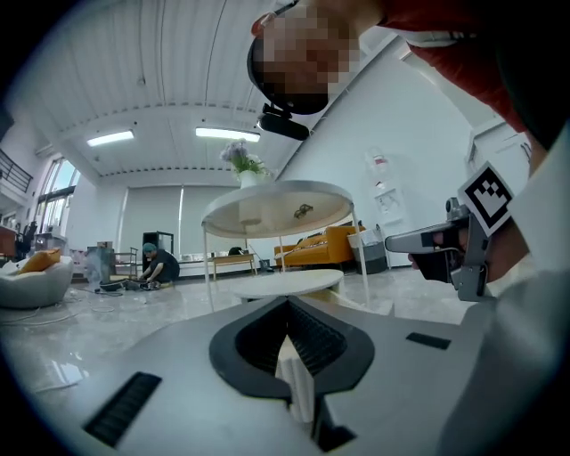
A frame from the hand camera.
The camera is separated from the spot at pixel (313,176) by 2.5 meters.
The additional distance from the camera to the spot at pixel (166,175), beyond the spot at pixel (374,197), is 1.4 meters.
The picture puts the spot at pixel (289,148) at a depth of 3.0 meters.
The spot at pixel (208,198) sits 3.2 meters from the camera.
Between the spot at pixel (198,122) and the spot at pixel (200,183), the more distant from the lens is the spot at pixel (200,183).
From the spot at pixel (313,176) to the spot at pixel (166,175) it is 3.6 meters.
